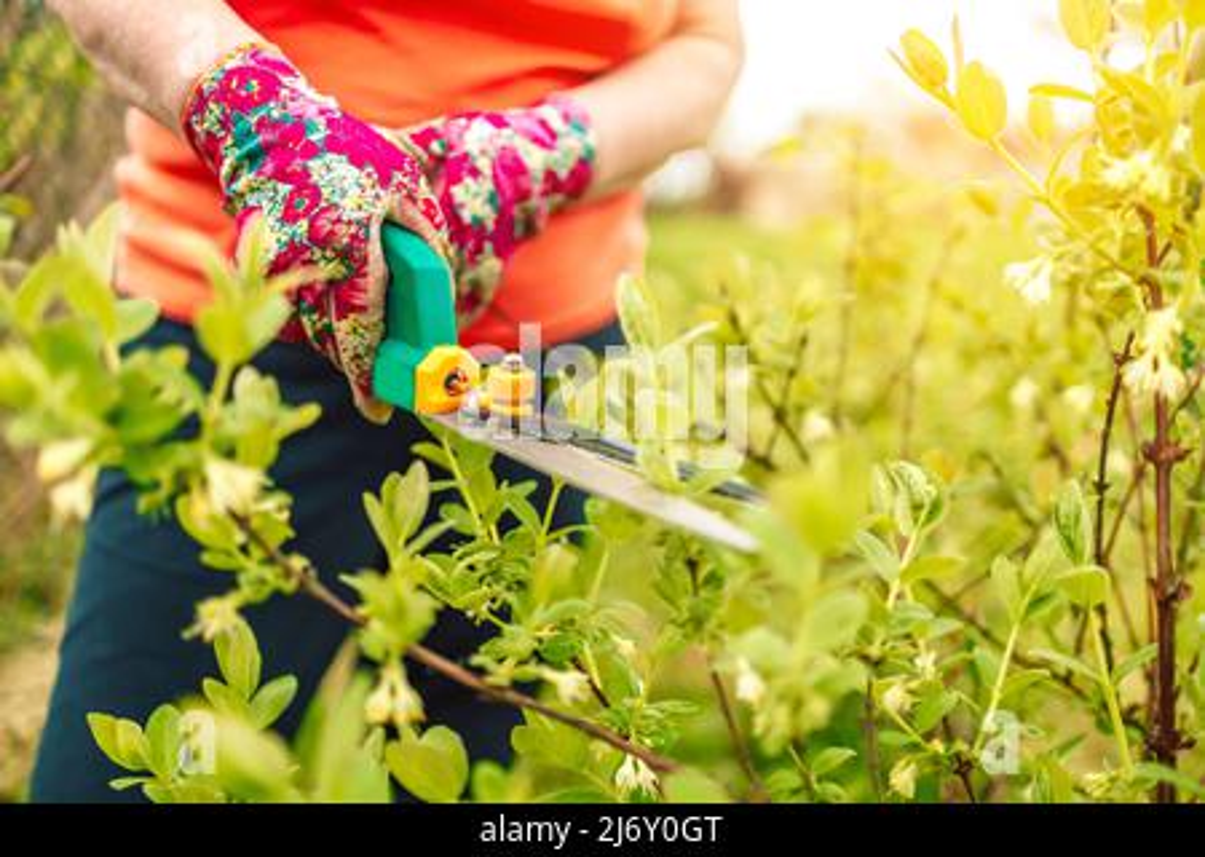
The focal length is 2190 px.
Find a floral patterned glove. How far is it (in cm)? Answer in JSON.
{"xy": [311, 199], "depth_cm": 123.8}
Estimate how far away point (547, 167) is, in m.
1.446
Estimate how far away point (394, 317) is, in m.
1.242
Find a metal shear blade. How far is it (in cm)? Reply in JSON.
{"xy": [606, 483], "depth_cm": 105.2}
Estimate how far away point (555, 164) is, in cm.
145.2
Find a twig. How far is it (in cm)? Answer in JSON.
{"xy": [1160, 558], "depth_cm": 115.2}
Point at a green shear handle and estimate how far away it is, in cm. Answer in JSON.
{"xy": [421, 330], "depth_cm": 122.3}
